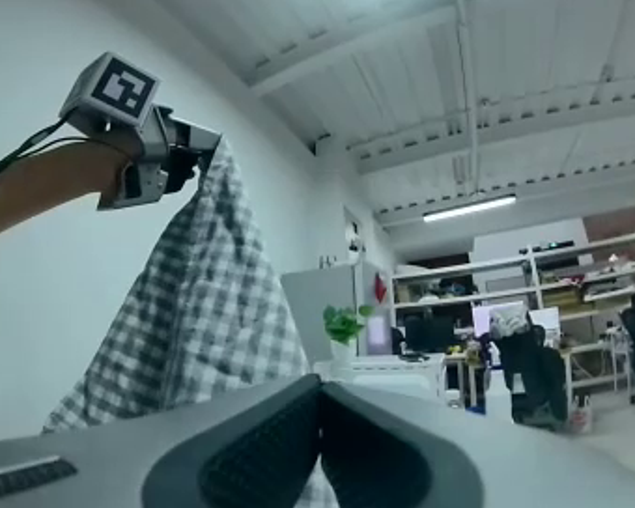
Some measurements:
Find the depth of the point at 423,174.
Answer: The depth is 3277 mm.
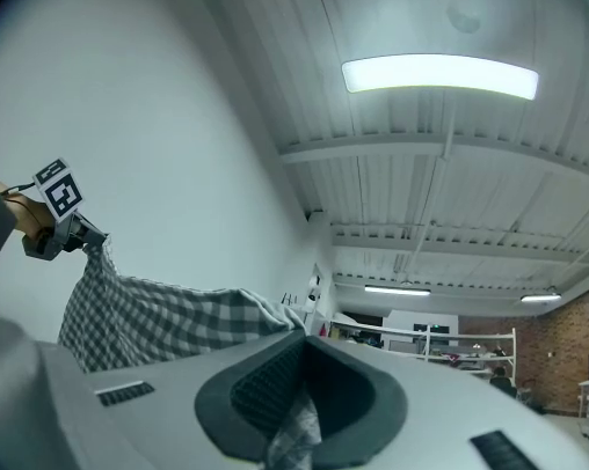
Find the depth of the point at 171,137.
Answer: The depth is 731 mm.
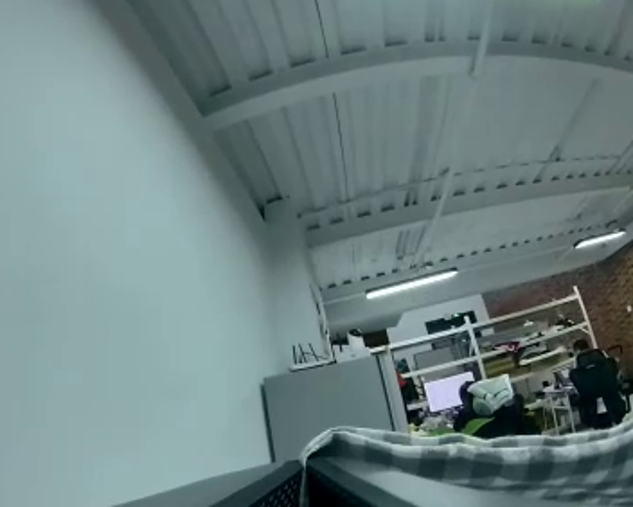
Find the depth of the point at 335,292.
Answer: The depth is 3992 mm.
